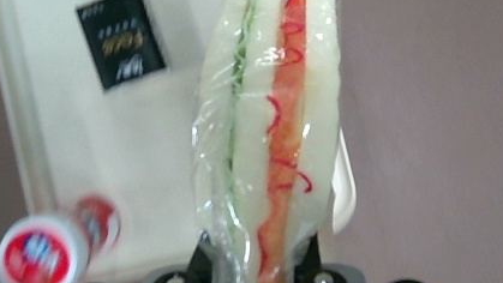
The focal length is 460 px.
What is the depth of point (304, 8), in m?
0.165
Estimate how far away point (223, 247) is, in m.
0.132
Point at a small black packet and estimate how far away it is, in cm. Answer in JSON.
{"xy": [121, 40], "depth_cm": 36.1}
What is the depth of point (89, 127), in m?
0.389
